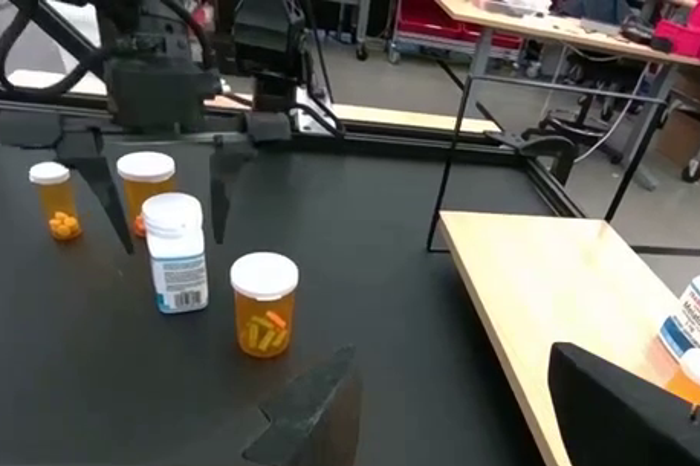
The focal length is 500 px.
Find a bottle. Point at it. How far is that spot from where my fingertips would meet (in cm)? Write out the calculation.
Where the fingertips would meet: pixel (456, 362), depth ~ 10.9 cm
Bottle: pixel (171, 208), depth ~ 34.8 cm
Ahead = object depth - fingertip depth = 34.8 - 10.9 = 23.9 cm
Right of the fingertips ~ -17.7 cm
Down from the fingertips ~ -6.8 cm
Total distance = sqrt(ahead**2 + right**2 + down**2) = sqrt(23.9**2 + (-17.7)**2 + (-6.8)**2) = 30.5 cm
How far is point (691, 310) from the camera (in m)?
0.36
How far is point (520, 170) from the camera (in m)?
0.73
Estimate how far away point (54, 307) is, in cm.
36.5
